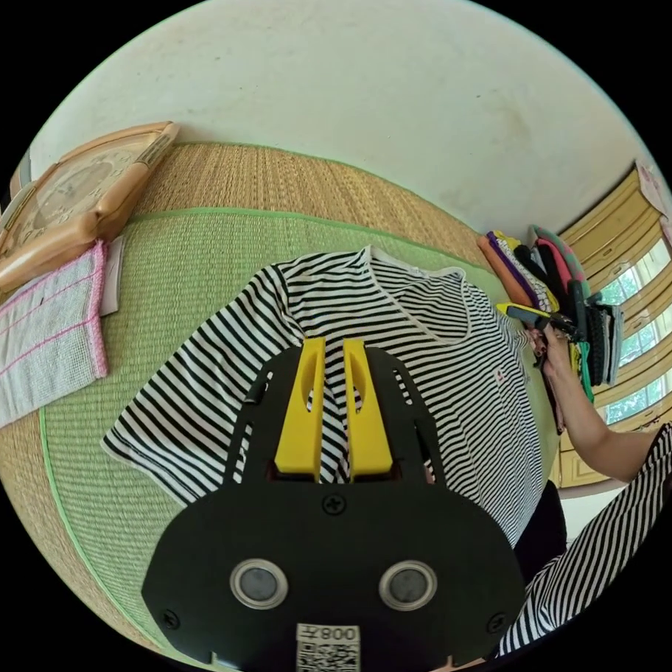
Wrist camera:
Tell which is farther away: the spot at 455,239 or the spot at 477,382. the spot at 455,239
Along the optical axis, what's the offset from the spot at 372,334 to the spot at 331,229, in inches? 2.8 in
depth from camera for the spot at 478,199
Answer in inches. 28.1 in
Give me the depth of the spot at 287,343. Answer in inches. 9.4 in
